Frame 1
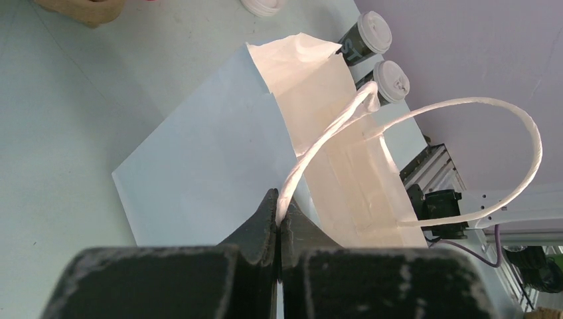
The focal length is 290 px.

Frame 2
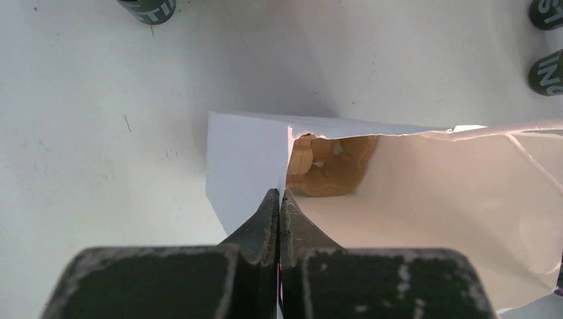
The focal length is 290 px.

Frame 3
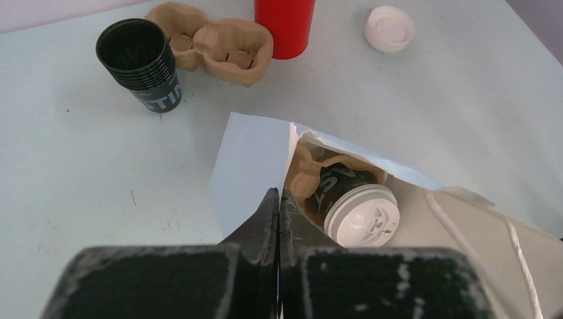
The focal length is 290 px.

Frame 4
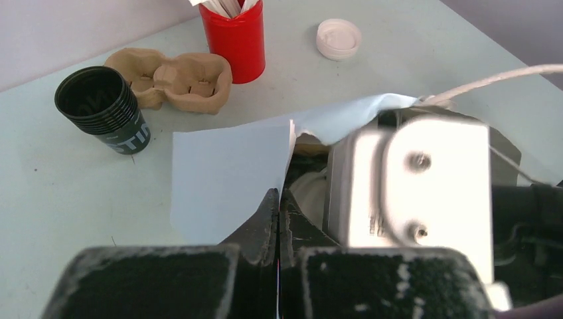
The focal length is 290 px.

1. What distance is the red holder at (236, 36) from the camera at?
around 46.2cm
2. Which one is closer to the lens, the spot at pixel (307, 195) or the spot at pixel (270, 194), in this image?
the spot at pixel (270, 194)
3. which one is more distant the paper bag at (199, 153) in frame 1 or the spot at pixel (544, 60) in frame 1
the spot at pixel (544, 60) in frame 1
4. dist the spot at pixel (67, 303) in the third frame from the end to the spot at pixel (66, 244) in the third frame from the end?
around 47.8cm
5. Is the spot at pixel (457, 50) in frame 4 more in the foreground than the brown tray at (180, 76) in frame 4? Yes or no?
no
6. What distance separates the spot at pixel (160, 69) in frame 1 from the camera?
around 41.0cm
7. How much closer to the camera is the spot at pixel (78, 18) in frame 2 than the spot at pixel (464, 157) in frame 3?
9.6cm
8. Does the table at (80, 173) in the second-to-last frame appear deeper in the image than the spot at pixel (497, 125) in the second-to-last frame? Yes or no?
no
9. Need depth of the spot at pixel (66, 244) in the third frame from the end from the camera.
around 40.1cm
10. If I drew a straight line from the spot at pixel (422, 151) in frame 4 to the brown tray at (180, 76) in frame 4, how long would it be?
around 48.4cm
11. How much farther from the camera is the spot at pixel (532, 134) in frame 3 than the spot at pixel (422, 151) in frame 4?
43.6cm
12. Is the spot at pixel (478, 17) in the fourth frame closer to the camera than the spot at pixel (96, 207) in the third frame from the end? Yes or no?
no
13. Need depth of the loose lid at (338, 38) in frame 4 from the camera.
around 59.1cm
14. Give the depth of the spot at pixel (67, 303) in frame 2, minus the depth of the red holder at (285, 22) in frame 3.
-43.2cm
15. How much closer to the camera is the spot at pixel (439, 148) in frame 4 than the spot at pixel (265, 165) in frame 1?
7.9cm
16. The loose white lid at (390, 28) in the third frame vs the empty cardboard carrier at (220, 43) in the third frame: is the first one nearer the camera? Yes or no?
no
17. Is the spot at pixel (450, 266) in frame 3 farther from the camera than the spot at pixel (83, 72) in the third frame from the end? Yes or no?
no
